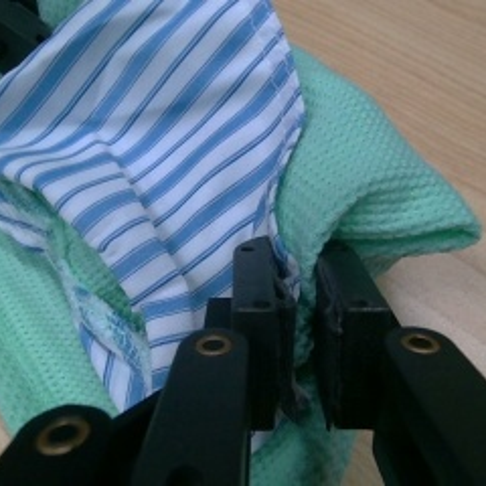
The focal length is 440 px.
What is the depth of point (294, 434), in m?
0.090
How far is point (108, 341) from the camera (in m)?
0.105
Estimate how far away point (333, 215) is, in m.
0.087
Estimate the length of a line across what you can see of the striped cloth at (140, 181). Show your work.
Real size ≈ 8.1 cm
Endpoints: (48, 254), (292, 63)
Apparent size = √((292 - 48)² + (254 - 63)²) = 310 px
